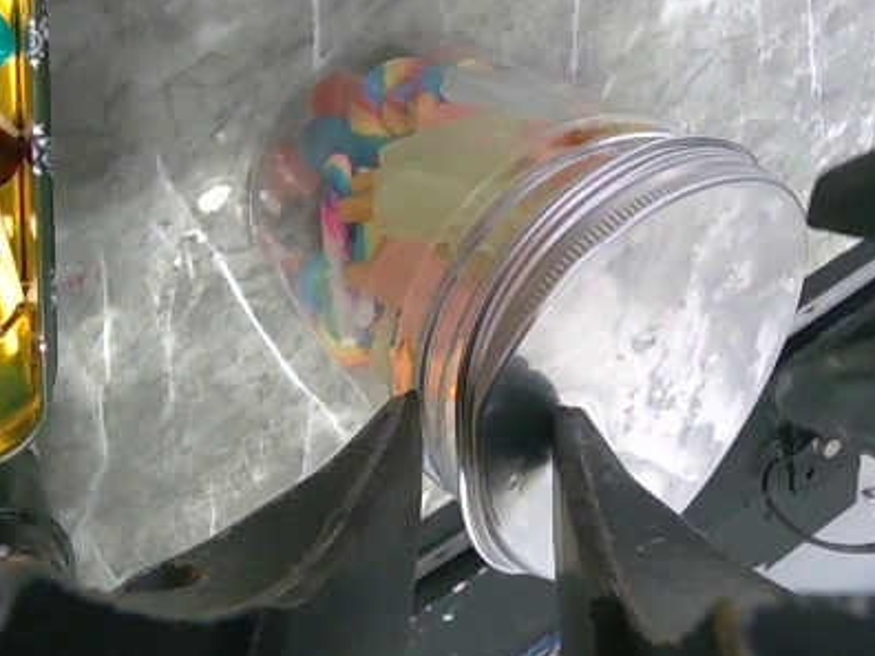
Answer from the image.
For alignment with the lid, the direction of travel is right.
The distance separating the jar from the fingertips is 0.03 m.
